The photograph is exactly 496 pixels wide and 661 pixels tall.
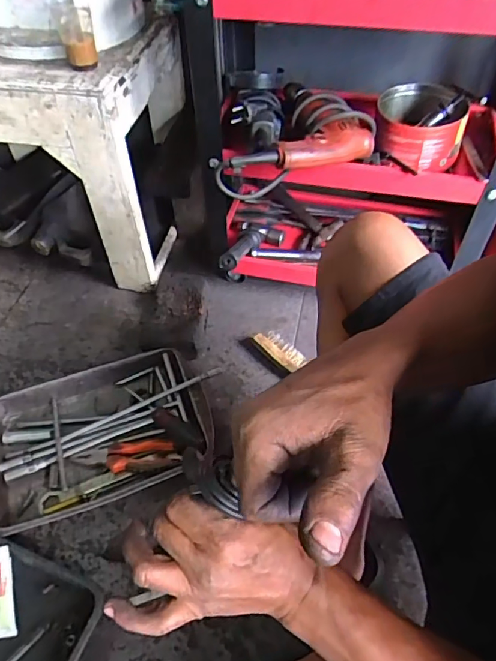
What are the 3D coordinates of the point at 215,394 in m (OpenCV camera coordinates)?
(-0.059, 0.118, 0.878)

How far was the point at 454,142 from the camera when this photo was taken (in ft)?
2.520

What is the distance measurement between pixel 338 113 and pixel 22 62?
0.504m

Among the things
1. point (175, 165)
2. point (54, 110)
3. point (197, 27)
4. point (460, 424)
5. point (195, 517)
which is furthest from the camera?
point (175, 165)

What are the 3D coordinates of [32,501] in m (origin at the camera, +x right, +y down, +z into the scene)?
(-0.336, 0.266, 0.749)

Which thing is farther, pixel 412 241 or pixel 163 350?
pixel 163 350

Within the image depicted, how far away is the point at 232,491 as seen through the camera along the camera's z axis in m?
0.323

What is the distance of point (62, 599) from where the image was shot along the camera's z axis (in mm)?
659

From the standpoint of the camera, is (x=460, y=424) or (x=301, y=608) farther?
(x=460, y=424)

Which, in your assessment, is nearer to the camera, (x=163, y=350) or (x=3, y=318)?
(x=163, y=350)

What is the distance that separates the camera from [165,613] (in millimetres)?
328

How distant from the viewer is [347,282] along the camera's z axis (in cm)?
56.1

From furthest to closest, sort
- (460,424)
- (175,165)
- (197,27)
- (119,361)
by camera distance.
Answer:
1. (175,165)
2. (119,361)
3. (197,27)
4. (460,424)

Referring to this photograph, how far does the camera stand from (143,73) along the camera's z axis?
82.4 centimetres

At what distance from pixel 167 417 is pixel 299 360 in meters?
0.263

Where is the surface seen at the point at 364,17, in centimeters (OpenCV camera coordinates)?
(14.2, -38.1, 58.5)

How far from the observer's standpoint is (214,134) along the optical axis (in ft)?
2.934

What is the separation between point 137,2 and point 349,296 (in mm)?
652

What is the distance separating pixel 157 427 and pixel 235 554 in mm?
513

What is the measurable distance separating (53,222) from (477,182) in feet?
2.761

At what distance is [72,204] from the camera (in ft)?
3.538

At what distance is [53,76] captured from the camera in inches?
28.55

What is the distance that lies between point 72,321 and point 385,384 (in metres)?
0.829
